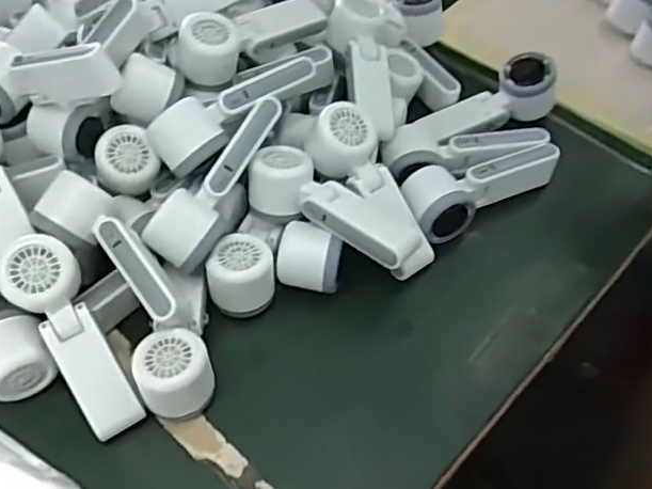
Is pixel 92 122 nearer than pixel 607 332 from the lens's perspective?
Yes

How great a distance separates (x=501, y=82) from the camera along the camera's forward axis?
27.68 inches

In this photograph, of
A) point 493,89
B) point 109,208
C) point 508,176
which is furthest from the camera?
point 493,89

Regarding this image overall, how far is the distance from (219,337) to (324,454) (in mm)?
134

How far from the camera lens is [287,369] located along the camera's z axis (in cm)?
54.7

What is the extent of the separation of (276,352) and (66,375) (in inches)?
6.60

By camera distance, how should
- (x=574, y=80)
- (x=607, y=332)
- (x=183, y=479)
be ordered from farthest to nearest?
(x=607, y=332)
(x=574, y=80)
(x=183, y=479)

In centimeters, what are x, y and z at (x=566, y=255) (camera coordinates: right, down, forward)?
(25.3, 1.2, 69.6)

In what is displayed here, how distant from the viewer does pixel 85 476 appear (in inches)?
19.51

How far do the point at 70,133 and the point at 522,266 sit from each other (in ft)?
1.528

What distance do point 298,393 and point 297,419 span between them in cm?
2.1

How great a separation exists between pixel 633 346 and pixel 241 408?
3.003 feet

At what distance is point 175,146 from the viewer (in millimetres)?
572

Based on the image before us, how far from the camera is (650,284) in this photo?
1058mm

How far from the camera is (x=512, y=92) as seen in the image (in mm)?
692

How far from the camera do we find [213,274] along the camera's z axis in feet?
1.812

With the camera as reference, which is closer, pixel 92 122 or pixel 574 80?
pixel 92 122

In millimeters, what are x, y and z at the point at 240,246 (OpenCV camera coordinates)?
(-74, 1, 562)

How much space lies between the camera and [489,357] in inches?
21.41

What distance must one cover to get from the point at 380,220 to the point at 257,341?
0.486 feet

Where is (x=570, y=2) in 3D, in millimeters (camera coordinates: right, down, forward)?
(324, -321, 876)

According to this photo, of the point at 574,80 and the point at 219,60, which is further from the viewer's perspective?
the point at 574,80

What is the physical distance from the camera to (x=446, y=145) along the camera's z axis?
65.2cm
